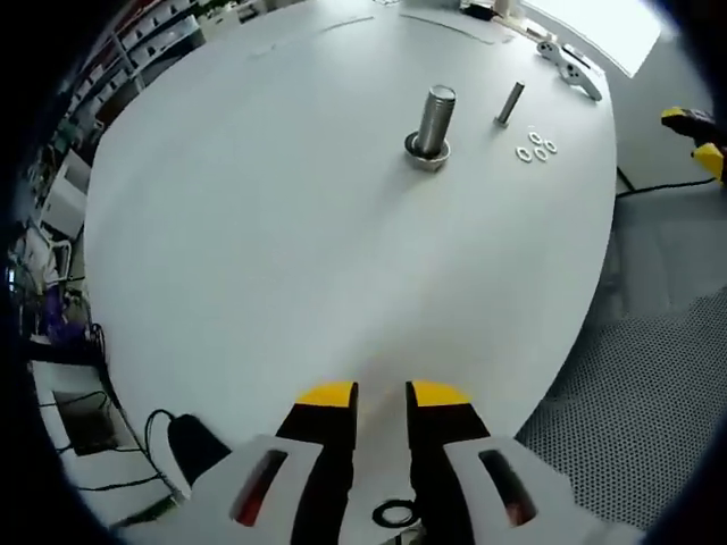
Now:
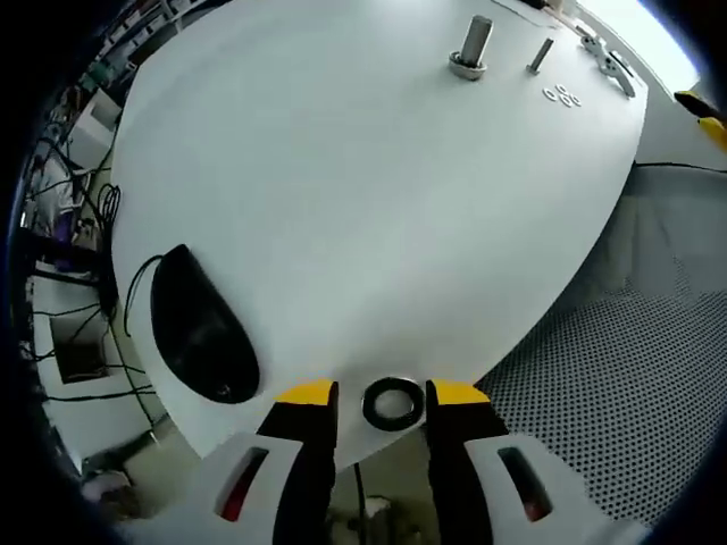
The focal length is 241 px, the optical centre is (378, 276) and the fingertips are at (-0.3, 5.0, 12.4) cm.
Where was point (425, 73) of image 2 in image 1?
[384, 170]
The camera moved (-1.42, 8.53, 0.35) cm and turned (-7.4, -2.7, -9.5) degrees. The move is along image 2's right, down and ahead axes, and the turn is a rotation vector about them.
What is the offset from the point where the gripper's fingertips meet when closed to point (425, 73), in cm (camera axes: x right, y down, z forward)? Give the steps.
In image 1: (384, 170)
Lens distortion: too large to triangulate
Depth: about 15.6 cm
Right of the camera: about 4.3 cm
Down from the camera: about -18.3 cm
From the fingertips = (right, down, depth) - fingertips = (4.3, -18.3, 15.6) - (-0.3, 5.0, 12.4) = (4.6, -23.3, 3.2) cm
Between the fingers? no
